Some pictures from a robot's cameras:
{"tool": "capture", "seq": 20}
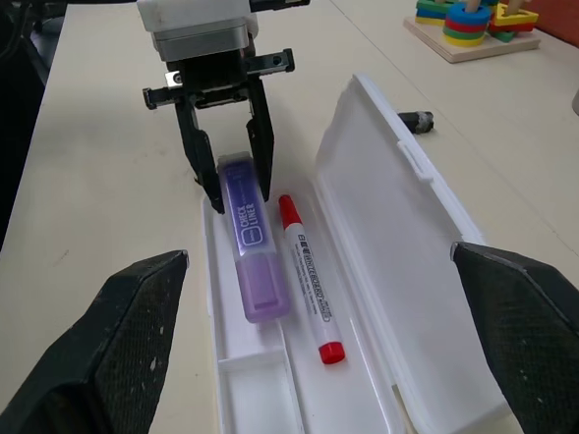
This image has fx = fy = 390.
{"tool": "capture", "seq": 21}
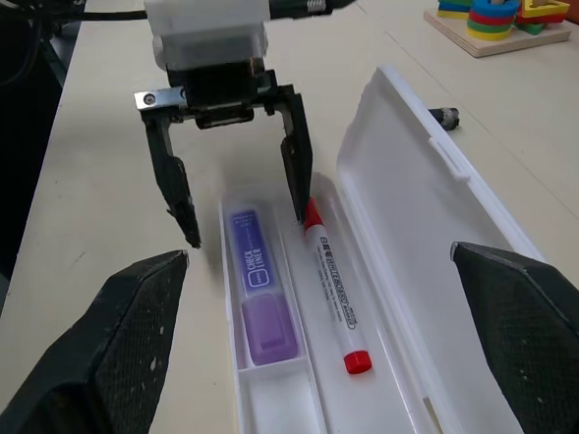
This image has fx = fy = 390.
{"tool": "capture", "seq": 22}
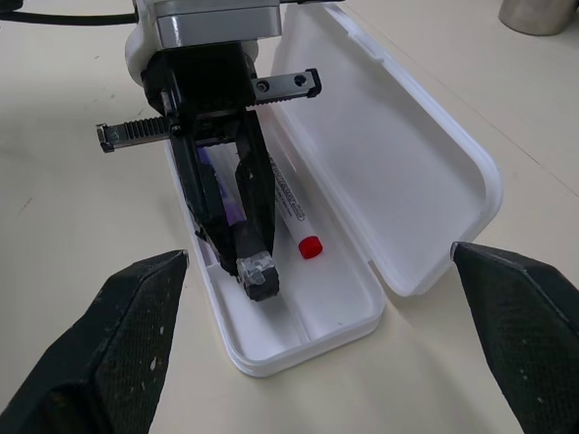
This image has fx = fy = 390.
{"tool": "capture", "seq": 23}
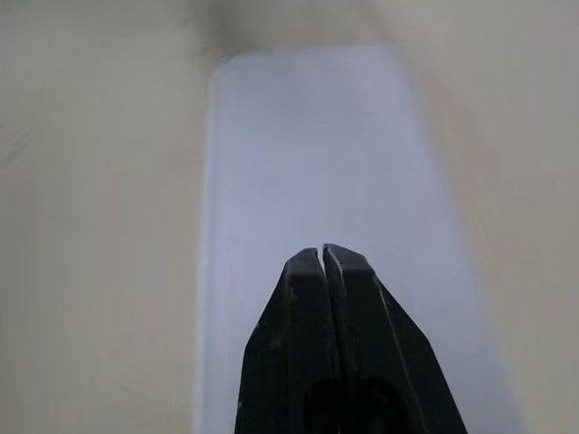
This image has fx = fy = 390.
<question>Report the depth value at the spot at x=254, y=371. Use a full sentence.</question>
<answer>The image puts the spot at x=254, y=371 at a depth of 0.061 m.</answer>
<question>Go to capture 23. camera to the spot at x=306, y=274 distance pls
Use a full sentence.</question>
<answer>The distance between the camera and the spot at x=306, y=274 comes out to 0.075 m.</answer>
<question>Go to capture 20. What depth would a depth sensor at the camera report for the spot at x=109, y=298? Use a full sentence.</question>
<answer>As far as I can tell, the spot at x=109, y=298 is 0.070 m from the camera.</answer>
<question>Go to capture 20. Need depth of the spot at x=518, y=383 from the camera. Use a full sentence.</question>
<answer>The spot at x=518, y=383 appears at a camera distance of 0.074 m.</answer>
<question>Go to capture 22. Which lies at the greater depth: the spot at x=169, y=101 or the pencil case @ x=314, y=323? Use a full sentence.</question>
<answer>Of the spot at x=169, y=101 and the pencil case @ x=314, y=323, the one farther from the camera is the pencil case @ x=314, y=323.</answer>
